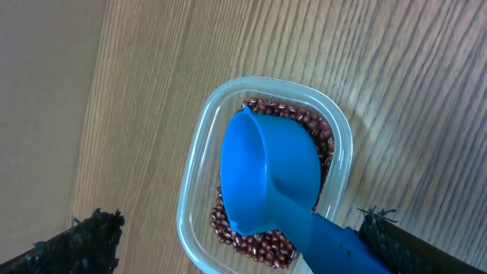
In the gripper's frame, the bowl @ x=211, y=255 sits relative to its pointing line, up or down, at 10.4 centimetres down.
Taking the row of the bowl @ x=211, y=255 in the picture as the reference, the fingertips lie above it.
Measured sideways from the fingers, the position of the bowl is 2.5 centimetres to the left.
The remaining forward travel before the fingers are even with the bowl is 7.3 centimetres.
